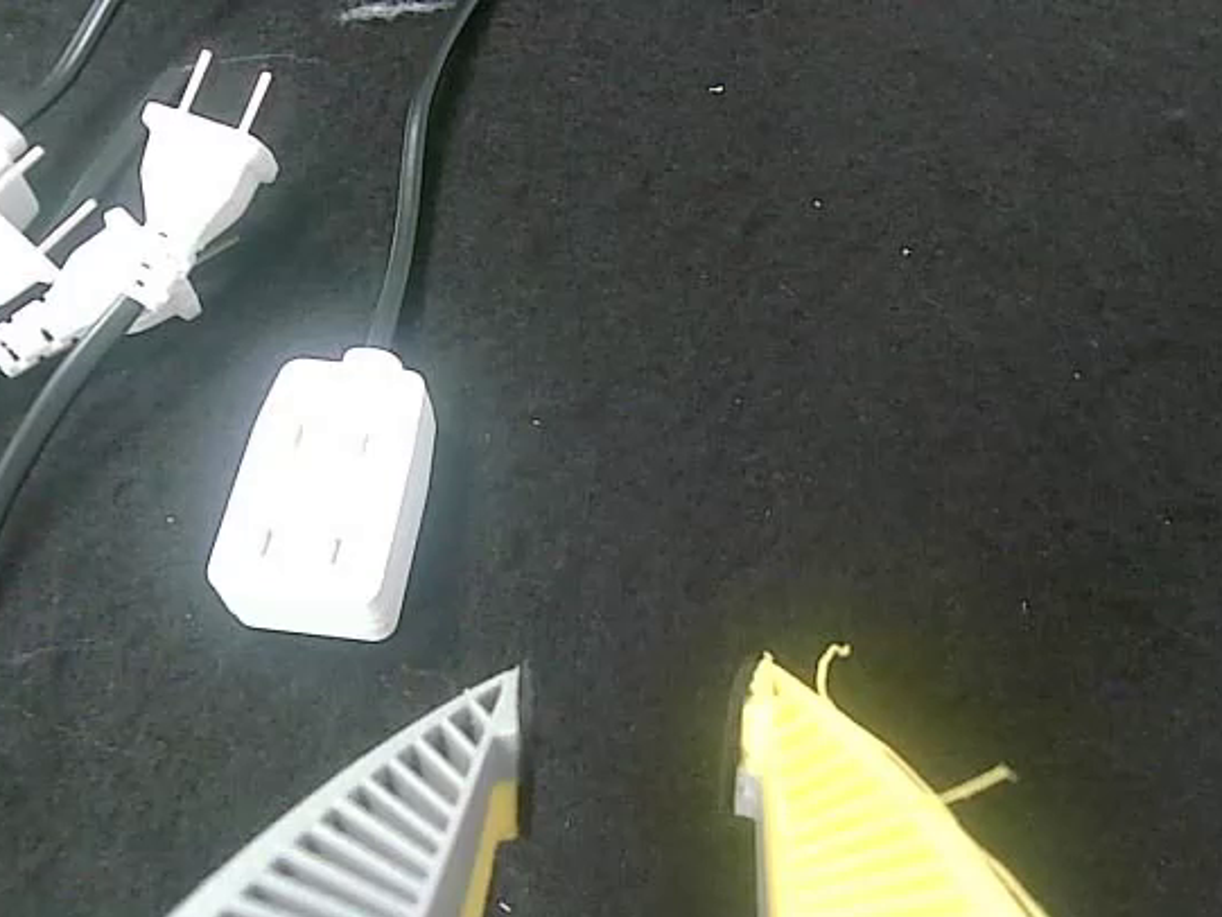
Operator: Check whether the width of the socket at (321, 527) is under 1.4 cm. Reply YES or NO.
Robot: NO
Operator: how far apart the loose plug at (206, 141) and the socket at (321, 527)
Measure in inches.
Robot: approximately 3.2 in
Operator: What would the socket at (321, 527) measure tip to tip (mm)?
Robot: approximately 56 mm
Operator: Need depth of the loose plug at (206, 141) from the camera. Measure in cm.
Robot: approximately 19.6 cm
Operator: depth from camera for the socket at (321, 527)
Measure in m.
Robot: approximately 0.175 m
